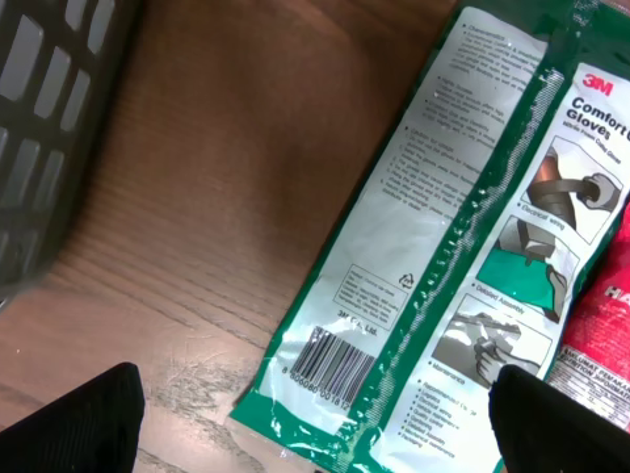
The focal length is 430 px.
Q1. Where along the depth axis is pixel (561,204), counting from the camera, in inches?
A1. Somewhere near 8.7 in.

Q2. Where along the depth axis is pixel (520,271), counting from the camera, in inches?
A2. Somewhere near 8.7 in.

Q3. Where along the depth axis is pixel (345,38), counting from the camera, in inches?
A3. Somewhere near 9.4 in.

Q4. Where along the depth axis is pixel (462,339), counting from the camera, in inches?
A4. Somewhere near 8.7 in.

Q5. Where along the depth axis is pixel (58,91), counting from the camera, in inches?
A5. Somewhere near 6.6 in.

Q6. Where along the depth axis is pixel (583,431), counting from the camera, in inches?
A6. Somewhere near 2.5 in.

